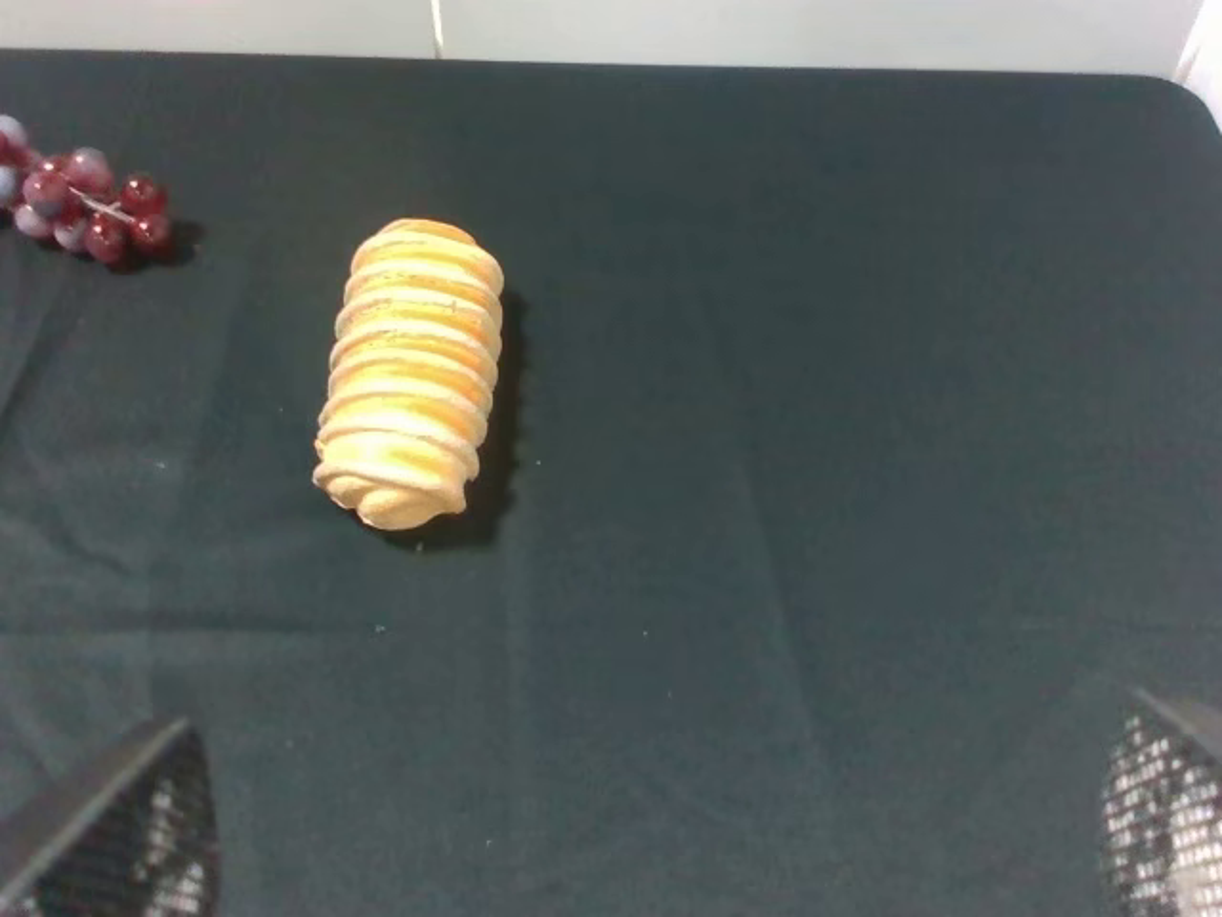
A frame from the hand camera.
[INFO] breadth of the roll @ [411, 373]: 6.5 centimetres
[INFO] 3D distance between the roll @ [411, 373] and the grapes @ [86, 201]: 18.5 centimetres
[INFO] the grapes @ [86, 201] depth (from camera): 49.9 centimetres
